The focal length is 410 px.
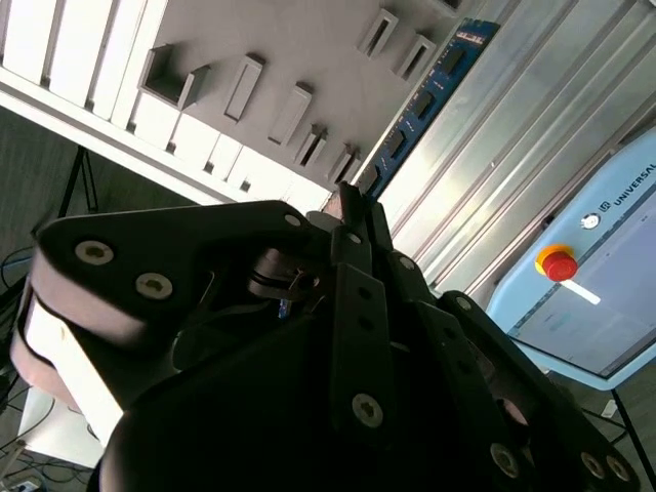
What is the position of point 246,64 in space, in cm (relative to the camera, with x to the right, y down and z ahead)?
(-6.6, -14.7, 33.2)

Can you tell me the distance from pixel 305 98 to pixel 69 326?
0.309 m

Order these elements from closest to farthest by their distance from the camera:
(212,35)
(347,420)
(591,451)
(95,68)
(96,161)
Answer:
(347,420), (591,451), (212,35), (95,68), (96,161)

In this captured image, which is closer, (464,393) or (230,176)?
(464,393)

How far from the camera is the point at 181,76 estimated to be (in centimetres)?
35.1

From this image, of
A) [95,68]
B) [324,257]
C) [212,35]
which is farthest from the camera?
[95,68]

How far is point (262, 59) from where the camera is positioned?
0.341m

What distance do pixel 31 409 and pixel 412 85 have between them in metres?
2.077

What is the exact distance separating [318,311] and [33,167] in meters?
1.524

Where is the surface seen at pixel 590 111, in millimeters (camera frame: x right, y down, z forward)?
(239, -119, 364)

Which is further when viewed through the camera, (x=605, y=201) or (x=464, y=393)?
(x=605, y=201)

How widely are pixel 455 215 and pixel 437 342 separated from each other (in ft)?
1.147

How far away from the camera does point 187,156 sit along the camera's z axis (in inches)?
15.57

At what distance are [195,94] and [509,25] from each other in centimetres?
26.8

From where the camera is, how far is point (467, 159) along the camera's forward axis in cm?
38.9

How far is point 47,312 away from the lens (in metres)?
0.074

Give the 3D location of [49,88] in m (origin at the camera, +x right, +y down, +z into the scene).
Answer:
(-0.253, -0.141, 0.366)

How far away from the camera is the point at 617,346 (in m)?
0.471

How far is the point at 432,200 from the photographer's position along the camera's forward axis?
0.412m

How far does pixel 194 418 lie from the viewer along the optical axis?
0.059 m

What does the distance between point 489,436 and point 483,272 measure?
0.409 metres

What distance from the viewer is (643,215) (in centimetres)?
38.2

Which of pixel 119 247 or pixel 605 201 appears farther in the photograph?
pixel 605 201
